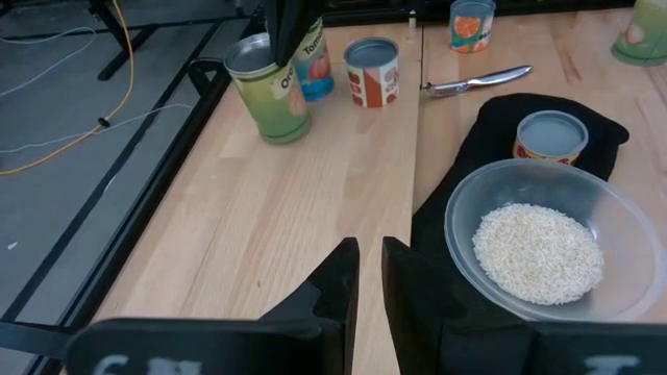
> If the image were flipped so that left becomes right, which side of the green-labelled can located at (269, 93) would the red-and-white can located at (372, 71) be on, left or right?
left
> If someone behind the camera can't find the green-labelled can located at (269, 93), should I say check to the left or right of the red-and-white can located at (372, 71)?
left
